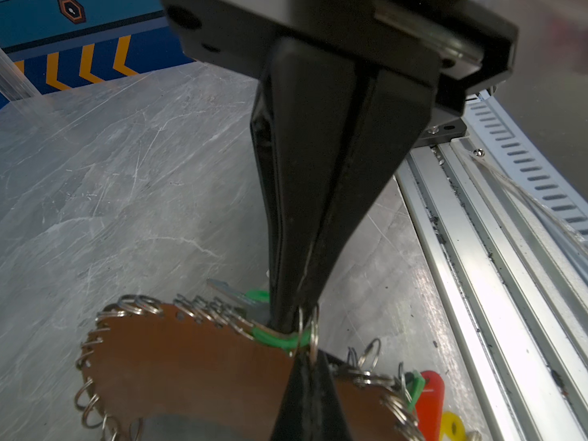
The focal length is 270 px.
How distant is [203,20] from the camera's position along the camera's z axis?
0.07 meters

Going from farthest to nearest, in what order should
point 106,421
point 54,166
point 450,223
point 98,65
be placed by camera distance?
point 98,65
point 54,166
point 450,223
point 106,421

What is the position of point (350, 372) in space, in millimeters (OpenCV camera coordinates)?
(20, 48, 93)

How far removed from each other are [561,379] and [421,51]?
19.0 cm

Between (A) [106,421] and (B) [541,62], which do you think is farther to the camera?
(B) [541,62]

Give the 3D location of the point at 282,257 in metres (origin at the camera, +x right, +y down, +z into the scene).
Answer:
(-0.003, 0.010, 0.084)

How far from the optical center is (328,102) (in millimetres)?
66

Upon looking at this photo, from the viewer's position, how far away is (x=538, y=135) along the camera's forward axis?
0.25 m

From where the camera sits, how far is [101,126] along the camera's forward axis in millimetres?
442

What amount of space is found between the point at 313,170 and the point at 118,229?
0.943 feet

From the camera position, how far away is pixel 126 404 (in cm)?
14.0

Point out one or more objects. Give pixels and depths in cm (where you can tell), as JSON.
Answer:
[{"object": "tan oval keyring", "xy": [193, 363]}, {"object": "aluminium rail", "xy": [499, 309], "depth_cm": 17.4}]

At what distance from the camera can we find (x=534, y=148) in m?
0.24

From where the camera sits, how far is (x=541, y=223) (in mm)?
198

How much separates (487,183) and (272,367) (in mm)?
237

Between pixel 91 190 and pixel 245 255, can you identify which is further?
pixel 91 190

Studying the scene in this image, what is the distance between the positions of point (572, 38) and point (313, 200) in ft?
1.65

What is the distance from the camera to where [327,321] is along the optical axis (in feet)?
0.63
